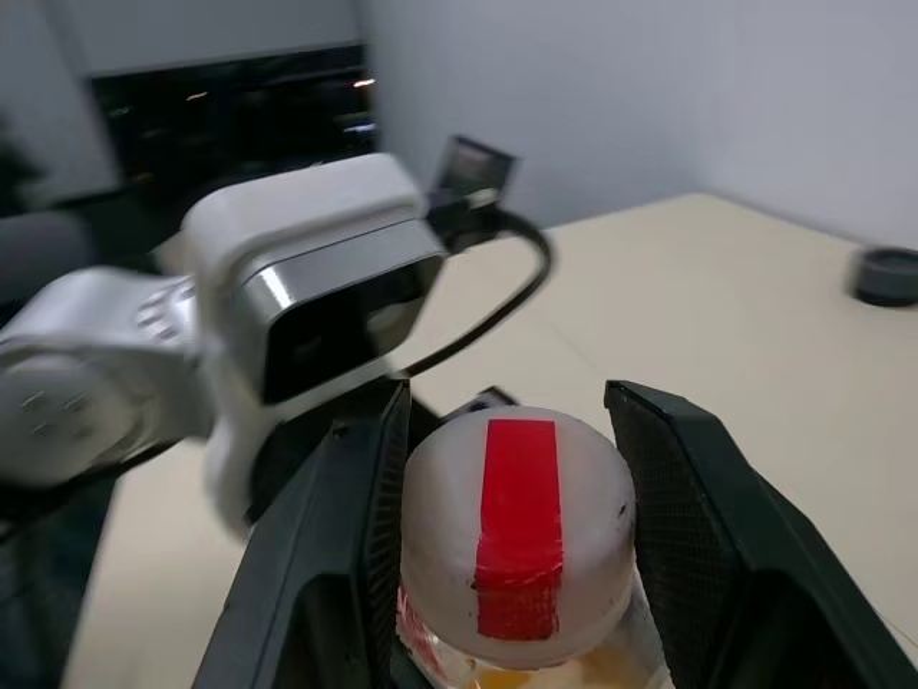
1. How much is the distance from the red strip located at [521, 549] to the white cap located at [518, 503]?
Around 7 millimeters.
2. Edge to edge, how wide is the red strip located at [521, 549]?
11 millimeters, roughly.
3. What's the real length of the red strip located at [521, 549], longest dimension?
Maybe 32 millimeters.
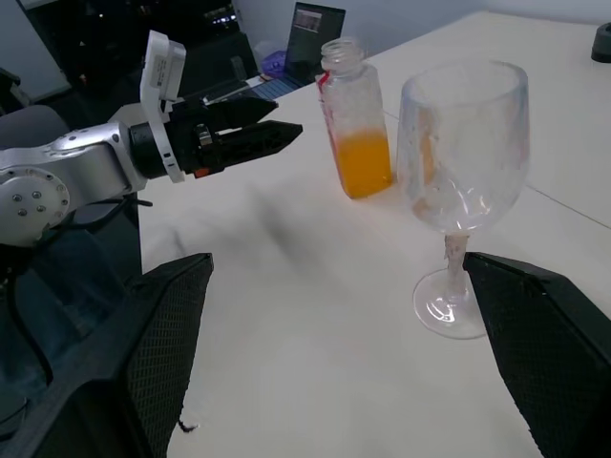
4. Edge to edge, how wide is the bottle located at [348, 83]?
57 millimeters, roughly.
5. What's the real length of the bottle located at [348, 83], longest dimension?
Maybe 159 millimeters.
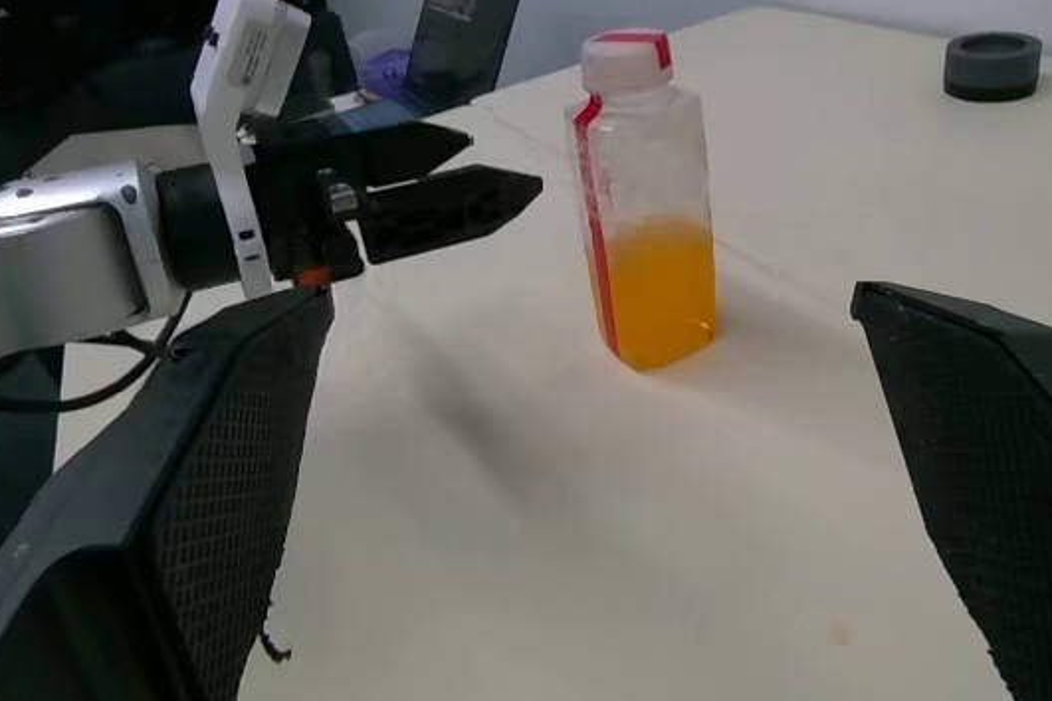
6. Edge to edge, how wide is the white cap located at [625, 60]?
36 millimeters, roughly.
